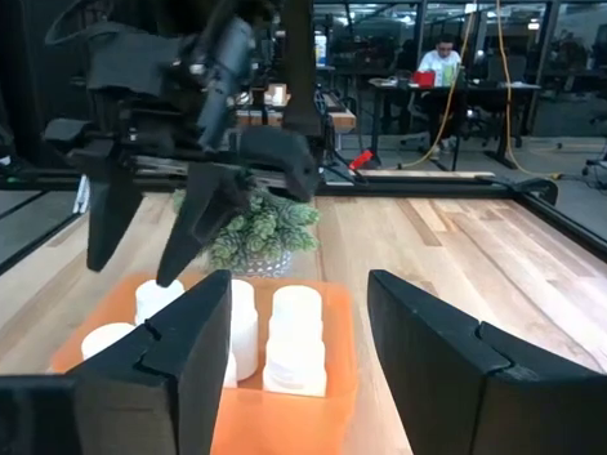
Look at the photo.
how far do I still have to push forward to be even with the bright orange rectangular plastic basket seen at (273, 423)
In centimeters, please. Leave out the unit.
8.4
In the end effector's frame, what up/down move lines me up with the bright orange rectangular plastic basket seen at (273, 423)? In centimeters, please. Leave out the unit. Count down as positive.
13.2
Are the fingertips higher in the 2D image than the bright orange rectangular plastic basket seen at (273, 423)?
yes
